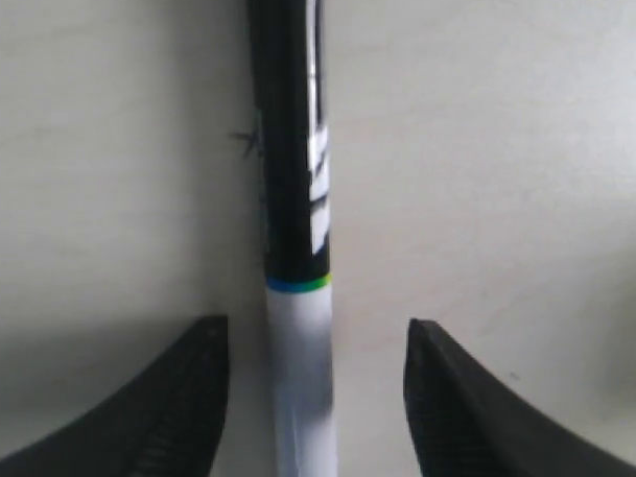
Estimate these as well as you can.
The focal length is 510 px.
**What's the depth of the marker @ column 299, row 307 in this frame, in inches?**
Approximately 4.3 in.

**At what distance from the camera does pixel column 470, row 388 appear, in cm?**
It's 8.7 cm away.

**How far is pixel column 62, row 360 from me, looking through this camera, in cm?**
It's roughly 11.3 cm from the lens.

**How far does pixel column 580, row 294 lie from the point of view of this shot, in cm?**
Roughly 14.5 cm from the viewpoint.

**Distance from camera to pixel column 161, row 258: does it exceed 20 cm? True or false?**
False.

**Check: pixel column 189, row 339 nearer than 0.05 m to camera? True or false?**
False.

